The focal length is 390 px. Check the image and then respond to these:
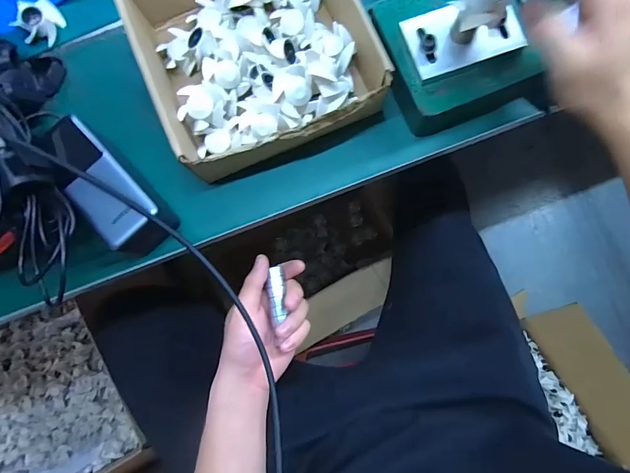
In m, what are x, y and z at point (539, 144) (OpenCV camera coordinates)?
(0.606, -0.248, 1.013)

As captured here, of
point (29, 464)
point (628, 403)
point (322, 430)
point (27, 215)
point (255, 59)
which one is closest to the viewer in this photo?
point (27, 215)

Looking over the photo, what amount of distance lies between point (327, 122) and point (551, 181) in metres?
0.944

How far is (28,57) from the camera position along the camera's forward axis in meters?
0.420

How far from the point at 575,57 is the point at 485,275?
396 millimetres

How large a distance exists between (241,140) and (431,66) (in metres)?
0.189

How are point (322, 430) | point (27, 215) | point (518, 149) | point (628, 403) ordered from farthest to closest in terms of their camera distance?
point (518, 149) > point (628, 403) > point (322, 430) > point (27, 215)

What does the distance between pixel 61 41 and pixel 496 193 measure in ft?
3.306

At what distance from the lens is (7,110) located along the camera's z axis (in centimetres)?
34.3

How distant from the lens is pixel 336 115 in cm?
33.9

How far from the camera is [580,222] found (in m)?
1.008

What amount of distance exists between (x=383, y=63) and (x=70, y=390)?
3.228 ft

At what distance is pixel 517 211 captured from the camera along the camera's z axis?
106.5cm

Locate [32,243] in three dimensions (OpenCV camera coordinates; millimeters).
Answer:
(-230, 6, 332)

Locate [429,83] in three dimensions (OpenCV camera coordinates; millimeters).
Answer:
(105, -138, 348)

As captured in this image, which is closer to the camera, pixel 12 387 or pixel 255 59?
pixel 255 59

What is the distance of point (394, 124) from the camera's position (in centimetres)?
39.3

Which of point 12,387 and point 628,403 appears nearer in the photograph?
point 628,403

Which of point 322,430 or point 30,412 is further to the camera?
point 30,412

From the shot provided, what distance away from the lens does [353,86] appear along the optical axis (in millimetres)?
388

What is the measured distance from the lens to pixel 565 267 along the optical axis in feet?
3.346

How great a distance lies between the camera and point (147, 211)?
33.8cm

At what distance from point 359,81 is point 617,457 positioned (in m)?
1.034
